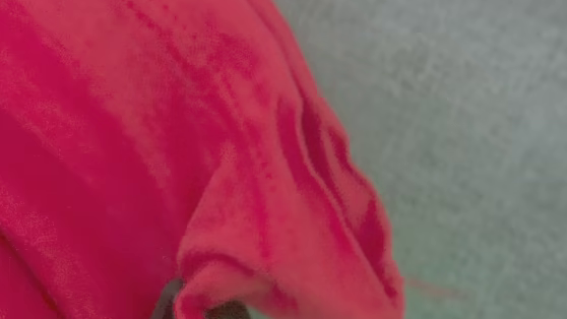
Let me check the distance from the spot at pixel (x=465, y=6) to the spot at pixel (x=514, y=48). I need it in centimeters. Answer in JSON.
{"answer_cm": 1.5}
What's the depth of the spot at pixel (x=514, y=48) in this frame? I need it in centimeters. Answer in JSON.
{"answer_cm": 13.2}
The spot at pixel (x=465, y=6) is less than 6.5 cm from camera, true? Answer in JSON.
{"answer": false}
